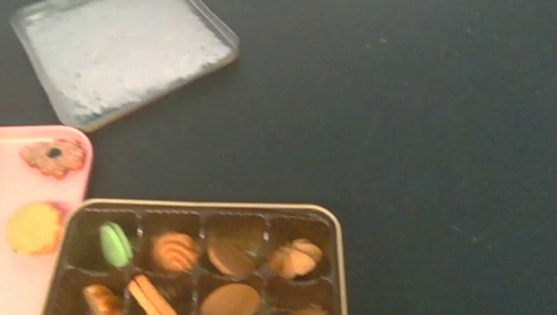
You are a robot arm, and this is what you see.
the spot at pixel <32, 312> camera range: 32.2 cm
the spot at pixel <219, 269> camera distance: 30.9 cm
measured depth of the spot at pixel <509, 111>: 45.1 cm
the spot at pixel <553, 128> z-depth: 44.0 cm
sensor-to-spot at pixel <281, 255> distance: 32.0 cm
